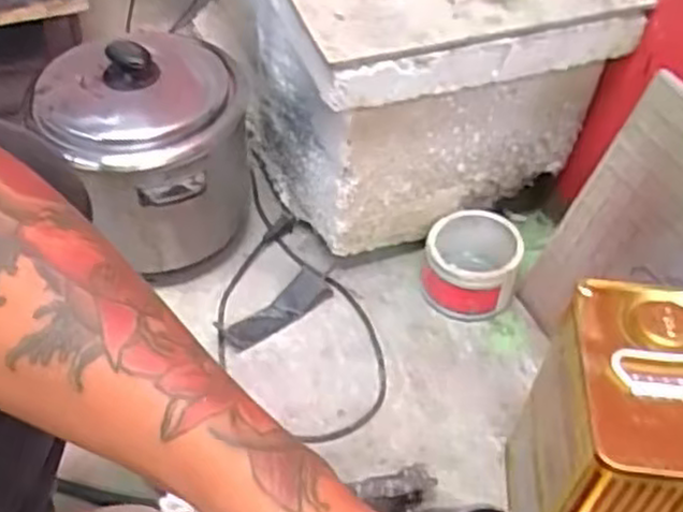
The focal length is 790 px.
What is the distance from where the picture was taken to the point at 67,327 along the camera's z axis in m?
0.274

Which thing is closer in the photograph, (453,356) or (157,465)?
(157,465)

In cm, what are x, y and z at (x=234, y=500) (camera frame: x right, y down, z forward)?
(-3.6, 8.2, 25.9)

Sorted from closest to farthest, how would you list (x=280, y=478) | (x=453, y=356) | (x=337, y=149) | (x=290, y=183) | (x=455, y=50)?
(x=280, y=478), (x=455, y=50), (x=337, y=149), (x=453, y=356), (x=290, y=183)

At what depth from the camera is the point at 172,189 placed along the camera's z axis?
32.13 inches

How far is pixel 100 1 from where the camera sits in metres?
1.407

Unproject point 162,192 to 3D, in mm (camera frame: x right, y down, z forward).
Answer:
(-188, -67, 816)

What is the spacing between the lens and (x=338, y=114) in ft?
2.506

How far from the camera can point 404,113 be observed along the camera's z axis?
79.3 centimetres

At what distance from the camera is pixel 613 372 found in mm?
603

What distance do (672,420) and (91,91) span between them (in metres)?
0.638

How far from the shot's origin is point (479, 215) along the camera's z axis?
0.952 m

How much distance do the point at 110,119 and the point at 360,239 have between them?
1.027ft

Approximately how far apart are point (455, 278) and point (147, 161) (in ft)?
1.179

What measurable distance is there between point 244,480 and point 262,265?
72.2 cm

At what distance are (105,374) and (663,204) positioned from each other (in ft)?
2.133

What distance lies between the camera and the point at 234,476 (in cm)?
26.0

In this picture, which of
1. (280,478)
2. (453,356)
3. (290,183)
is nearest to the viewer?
(280,478)

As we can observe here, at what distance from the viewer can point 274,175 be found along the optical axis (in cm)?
104.7

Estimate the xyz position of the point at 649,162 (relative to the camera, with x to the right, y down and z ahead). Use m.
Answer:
(0.290, -0.088, 0.803)

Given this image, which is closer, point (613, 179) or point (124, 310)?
point (124, 310)

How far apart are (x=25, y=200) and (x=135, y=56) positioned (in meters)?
0.581

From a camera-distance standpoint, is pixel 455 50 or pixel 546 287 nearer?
pixel 455 50
